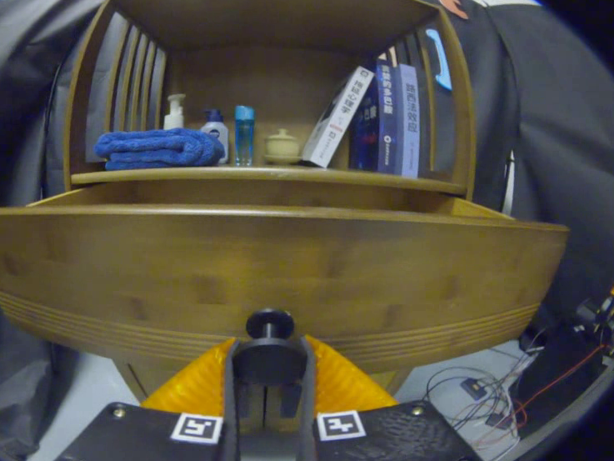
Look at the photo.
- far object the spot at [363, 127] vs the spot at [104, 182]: spot at [363, 127]
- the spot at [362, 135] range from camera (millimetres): 543
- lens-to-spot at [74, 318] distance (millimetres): 134
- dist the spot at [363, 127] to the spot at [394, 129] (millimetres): 91
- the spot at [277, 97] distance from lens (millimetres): 588
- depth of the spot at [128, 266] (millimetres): 132
